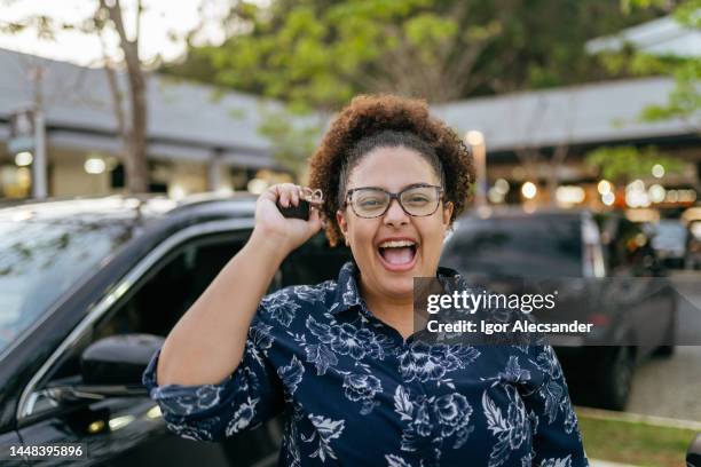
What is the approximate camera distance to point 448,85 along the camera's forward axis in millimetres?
22062

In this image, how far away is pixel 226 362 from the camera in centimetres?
158

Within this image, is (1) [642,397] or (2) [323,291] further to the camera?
(1) [642,397]

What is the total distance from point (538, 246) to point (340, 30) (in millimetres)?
8613

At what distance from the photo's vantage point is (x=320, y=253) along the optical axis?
3.22m

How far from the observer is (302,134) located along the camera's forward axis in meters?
19.7

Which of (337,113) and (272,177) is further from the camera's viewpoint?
(272,177)

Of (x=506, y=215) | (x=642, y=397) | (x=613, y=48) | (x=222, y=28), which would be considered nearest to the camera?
(x=642, y=397)

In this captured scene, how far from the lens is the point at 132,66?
22.0 ft

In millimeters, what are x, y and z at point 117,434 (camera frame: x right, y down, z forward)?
(-678, 585, 2105)

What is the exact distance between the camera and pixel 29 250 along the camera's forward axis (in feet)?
8.66

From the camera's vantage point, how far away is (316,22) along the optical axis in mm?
13305

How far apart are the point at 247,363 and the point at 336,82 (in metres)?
14.1

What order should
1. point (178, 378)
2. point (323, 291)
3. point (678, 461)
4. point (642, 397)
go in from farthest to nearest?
point (642, 397)
point (678, 461)
point (323, 291)
point (178, 378)

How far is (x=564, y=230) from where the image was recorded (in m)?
6.75

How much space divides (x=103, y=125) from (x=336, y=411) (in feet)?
56.9

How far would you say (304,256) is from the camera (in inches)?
125

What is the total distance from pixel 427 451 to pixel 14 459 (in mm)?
1050

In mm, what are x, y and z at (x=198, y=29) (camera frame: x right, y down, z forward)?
(-1708, -2300, 8141)

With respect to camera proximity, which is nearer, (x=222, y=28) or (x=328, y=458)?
(x=328, y=458)

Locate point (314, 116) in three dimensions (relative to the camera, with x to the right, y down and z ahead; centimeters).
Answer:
(-112, -365, 2250)

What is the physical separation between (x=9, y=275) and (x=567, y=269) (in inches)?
197

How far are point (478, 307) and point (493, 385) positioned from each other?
0.23 metres
